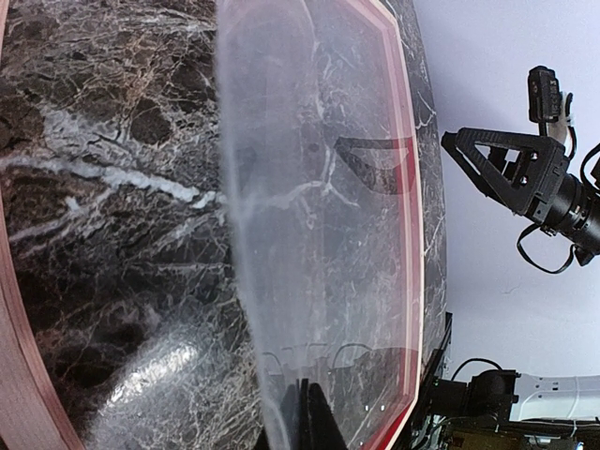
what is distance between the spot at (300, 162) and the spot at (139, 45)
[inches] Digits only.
4.0

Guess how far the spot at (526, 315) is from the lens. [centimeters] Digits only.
51.8

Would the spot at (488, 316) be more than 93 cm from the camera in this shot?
No.

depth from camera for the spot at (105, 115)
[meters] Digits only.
0.087

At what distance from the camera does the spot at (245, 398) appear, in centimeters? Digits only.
13.7

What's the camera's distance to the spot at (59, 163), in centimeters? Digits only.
7.6

